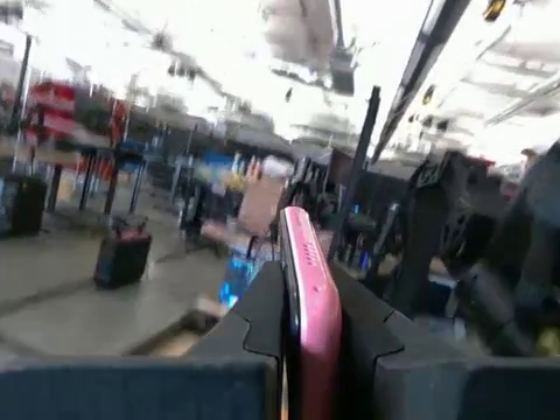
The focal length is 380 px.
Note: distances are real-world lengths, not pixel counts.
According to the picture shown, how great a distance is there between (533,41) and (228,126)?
3.532 meters

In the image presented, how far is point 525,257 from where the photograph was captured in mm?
224

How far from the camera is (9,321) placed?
2196 mm

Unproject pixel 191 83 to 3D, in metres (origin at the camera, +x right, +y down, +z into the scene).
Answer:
(-1.228, -1.755, 5.200)

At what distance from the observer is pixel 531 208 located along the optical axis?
0.221 metres

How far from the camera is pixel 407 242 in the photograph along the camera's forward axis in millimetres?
575

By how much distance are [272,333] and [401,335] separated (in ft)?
0.073

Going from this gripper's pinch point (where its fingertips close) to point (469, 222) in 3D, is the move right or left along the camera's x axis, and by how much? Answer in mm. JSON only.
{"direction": "right", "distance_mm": 133}

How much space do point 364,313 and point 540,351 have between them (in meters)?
0.198

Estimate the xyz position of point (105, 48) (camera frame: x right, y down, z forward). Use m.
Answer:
(-2.319, -2.145, 4.903)

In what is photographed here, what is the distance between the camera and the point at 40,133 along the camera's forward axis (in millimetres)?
4283

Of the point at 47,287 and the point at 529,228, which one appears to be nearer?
the point at 529,228

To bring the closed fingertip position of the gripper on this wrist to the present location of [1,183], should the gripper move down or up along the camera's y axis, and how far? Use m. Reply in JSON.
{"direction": "up", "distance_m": 0.277}

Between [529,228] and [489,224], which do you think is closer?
[529,228]

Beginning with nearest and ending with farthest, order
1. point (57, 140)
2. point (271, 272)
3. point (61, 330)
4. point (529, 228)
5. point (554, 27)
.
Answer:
1. point (271, 272)
2. point (529, 228)
3. point (61, 330)
4. point (554, 27)
5. point (57, 140)

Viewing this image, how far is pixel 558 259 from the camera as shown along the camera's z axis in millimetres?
211

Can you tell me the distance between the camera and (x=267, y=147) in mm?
5230

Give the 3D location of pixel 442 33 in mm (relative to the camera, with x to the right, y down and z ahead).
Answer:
(1188, -1293, 2809)

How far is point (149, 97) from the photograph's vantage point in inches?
202.22

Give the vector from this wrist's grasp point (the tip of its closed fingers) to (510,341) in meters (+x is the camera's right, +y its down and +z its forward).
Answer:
(0.133, 0.059, 0.120)

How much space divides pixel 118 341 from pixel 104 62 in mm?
4061

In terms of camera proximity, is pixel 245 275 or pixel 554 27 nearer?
pixel 245 275

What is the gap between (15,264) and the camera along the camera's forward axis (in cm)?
307.5

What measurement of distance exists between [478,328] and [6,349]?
2.415 metres

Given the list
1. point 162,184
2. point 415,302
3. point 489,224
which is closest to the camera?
point 489,224

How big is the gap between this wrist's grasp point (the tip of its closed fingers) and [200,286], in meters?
3.768

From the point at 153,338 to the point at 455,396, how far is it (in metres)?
0.702
